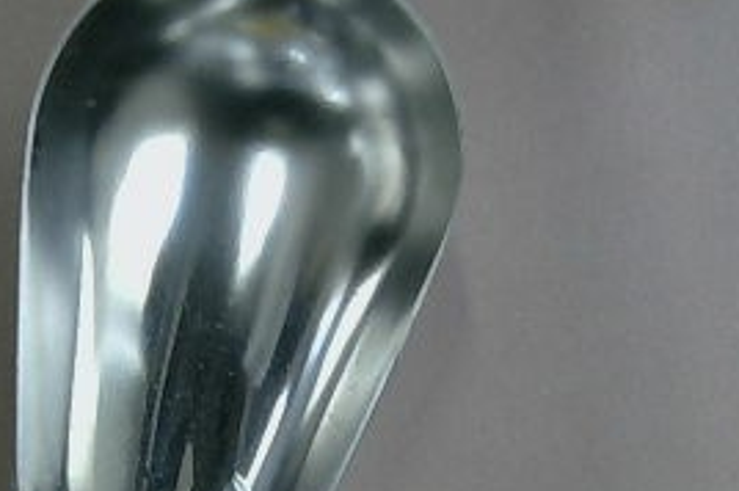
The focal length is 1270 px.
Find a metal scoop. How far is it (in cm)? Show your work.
Position in the image: (219, 329)
Edge pixels: (26, 159), (455, 198)
Size in pixels = sqrt((455 - 26)**2 + (198 - 159)**2) = 431 px
Physical size ~ 9.6 cm
Depth = focal length * physical size / size in pixels = 1270 * 9.6 / 431 = 28.3 cm
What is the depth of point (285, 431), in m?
0.290
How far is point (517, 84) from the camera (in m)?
0.320
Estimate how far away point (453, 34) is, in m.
0.323
